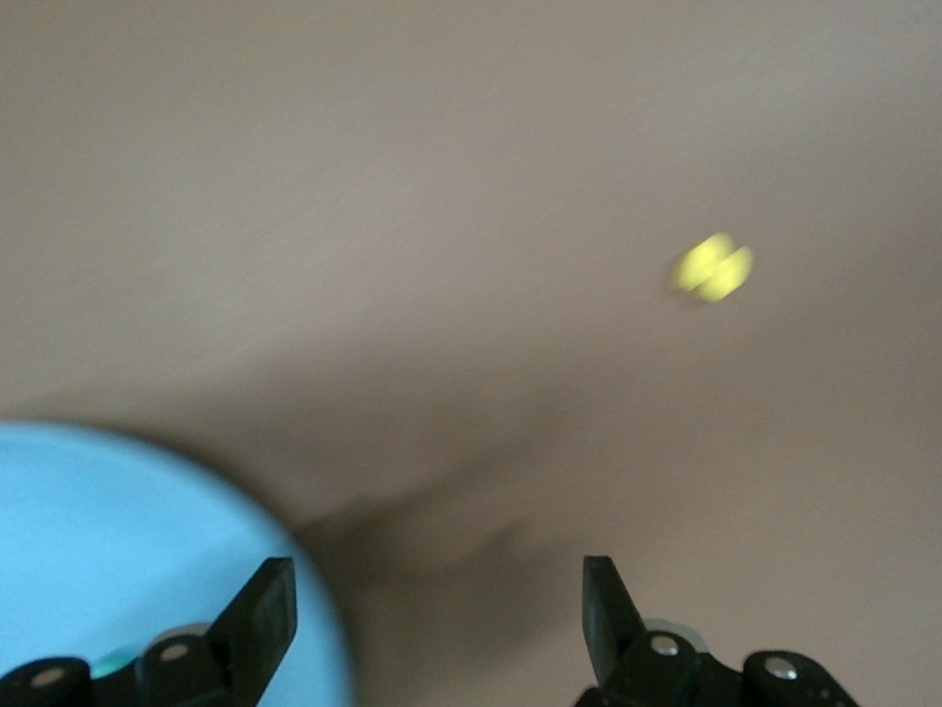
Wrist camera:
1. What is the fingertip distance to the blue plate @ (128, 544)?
108 millimetres in a straight line.
